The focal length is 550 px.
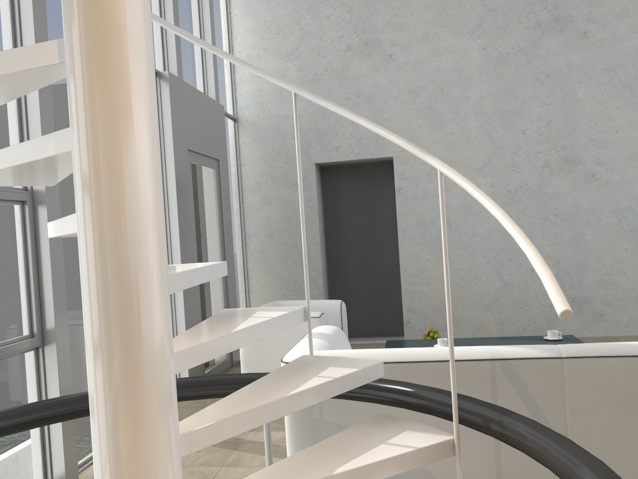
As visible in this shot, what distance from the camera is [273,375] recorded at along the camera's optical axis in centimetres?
196

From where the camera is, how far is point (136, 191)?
125 cm

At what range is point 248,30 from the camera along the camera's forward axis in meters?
6.48

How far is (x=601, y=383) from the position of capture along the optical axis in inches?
94.6

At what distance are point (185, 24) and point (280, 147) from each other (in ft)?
5.73

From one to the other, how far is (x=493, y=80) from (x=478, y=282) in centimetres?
221

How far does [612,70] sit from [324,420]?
5.15m

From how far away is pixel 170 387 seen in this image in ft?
4.28

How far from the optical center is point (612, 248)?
5855mm

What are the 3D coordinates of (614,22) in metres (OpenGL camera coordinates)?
(3.10, 2.27, -5.80)

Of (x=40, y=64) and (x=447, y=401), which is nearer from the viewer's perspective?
(x=40, y=64)

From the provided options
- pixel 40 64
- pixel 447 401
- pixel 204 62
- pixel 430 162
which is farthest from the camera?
pixel 204 62

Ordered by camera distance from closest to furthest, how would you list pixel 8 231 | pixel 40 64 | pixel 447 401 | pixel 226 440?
pixel 40 64
pixel 447 401
pixel 8 231
pixel 226 440

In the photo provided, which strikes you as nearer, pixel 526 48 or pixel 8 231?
pixel 8 231

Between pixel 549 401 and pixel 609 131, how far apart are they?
4.38 meters

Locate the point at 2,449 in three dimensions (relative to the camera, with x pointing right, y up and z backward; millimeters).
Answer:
(-1531, -1015, -2676)

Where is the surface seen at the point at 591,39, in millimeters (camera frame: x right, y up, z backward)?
(2882, 2111, -5842)

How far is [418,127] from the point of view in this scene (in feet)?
20.2

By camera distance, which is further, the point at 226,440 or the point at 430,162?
the point at 226,440

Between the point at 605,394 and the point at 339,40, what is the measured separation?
16.4 ft

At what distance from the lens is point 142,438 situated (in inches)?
48.9

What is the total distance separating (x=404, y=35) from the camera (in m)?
6.18

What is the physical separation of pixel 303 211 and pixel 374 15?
4.74 meters
